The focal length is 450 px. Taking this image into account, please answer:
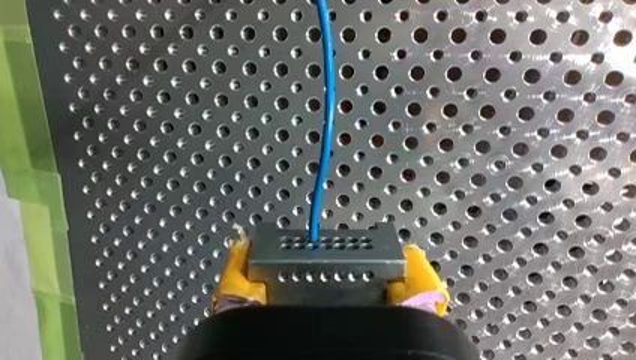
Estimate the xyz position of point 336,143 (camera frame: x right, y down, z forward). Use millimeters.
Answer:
(10, -31, 279)

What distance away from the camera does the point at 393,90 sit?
26.2cm

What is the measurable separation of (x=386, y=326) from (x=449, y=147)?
0.20 metres

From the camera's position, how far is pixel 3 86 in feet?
1.05

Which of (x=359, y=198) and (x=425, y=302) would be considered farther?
(x=359, y=198)

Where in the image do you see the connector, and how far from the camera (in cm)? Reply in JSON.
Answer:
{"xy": [323, 251], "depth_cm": 12.2}

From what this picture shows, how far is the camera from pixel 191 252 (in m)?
0.33

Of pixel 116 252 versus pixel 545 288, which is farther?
pixel 116 252

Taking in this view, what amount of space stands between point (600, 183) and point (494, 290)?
8.8cm

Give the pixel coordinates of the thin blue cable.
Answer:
(327,131)

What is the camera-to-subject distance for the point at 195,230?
323 mm

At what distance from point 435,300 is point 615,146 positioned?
192mm

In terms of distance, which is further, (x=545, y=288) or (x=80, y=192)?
(x=80, y=192)

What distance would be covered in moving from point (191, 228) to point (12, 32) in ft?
0.58

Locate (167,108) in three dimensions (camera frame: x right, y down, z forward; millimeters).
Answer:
(-100, -55, 297)

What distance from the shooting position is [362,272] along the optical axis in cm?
11.9

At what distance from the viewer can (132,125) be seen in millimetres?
307

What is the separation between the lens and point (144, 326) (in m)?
0.36

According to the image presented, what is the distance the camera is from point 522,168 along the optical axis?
0.26 meters
